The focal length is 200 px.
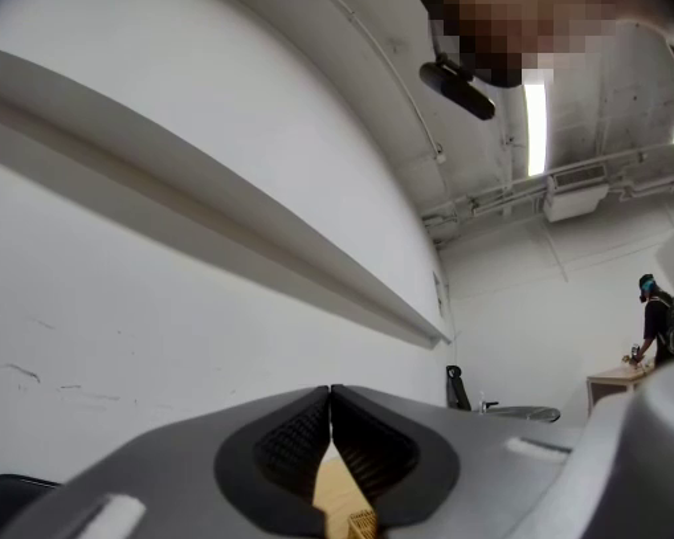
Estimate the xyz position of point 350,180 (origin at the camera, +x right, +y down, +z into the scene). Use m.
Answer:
(0.067, -0.430, 0.935)

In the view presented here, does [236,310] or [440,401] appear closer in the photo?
[236,310]

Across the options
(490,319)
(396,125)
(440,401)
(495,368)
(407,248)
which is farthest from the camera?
(490,319)

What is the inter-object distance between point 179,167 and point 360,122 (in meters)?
1.729

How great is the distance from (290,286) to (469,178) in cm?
276.1

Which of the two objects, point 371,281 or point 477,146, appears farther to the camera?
point 477,146

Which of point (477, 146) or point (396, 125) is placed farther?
point (477, 146)

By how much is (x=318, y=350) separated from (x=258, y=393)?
0.906 feet

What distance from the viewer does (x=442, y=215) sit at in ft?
8.605

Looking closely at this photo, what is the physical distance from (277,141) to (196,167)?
0.284 m

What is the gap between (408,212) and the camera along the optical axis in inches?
78.01

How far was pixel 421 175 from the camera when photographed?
83.34 inches

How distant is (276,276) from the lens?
0.624m

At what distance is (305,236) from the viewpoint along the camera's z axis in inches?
23.76

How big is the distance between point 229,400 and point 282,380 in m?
0.172

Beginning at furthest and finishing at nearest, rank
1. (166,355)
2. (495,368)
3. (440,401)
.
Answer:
(495,368), (440,401), (166,355)

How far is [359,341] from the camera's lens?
917mm

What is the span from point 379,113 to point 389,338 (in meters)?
1.869

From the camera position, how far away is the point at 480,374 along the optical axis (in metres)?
2.147

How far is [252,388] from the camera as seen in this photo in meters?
0.434

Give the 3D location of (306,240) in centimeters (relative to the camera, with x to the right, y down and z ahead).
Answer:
(-9.5, -9.3, 62.2)

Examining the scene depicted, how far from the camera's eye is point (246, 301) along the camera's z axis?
0.513 metres

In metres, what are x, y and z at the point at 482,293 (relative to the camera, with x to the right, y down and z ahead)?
(2.143, 0.307, 2.583)
